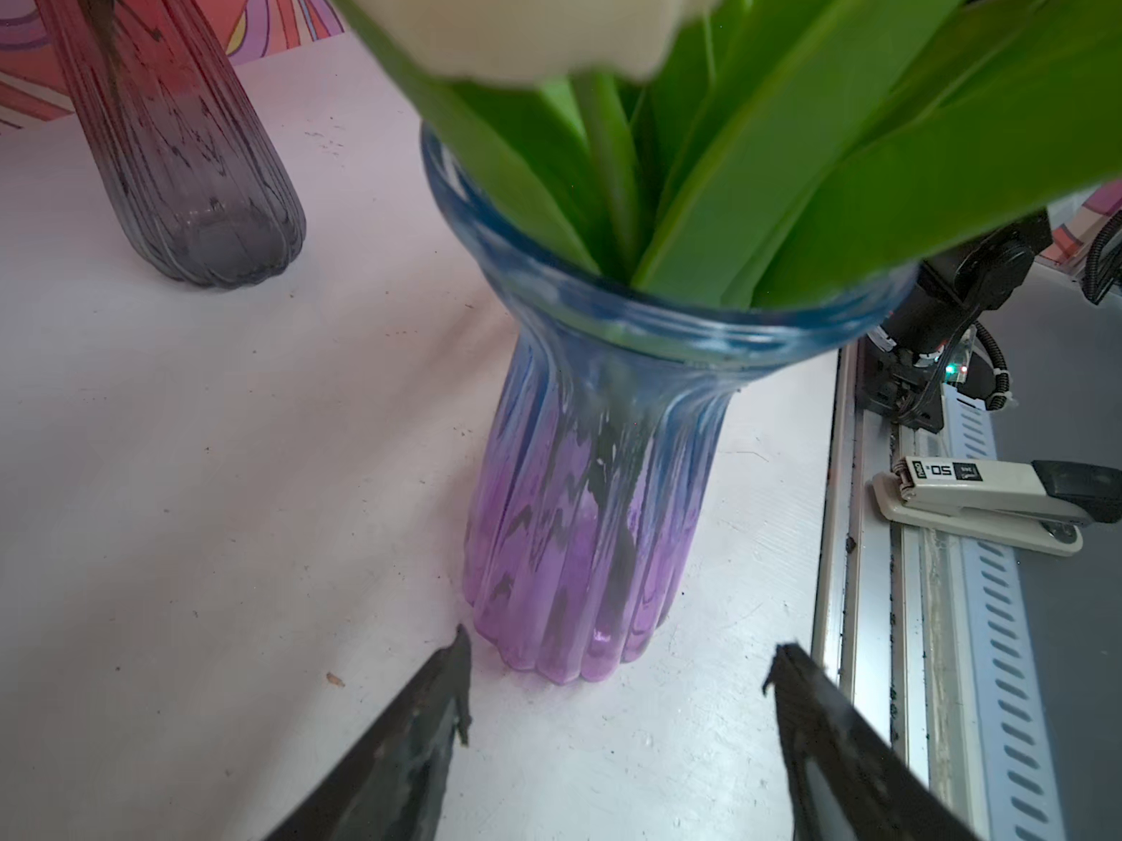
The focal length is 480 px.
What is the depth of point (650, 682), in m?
0.240
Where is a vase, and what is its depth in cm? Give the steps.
Location: (195, 180)
Endpoints: (93, 154), (243, 89)
Span in pixels = sqrt((243 - 93)^2 + (154 - 89)^2) = 163 px
True span ≈ 9.5 cm
Distance = focal length * true span / span in pixels = 480 * 9.5 / 163 = 28.0 cm
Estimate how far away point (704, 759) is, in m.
0.225
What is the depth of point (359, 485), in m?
0.268
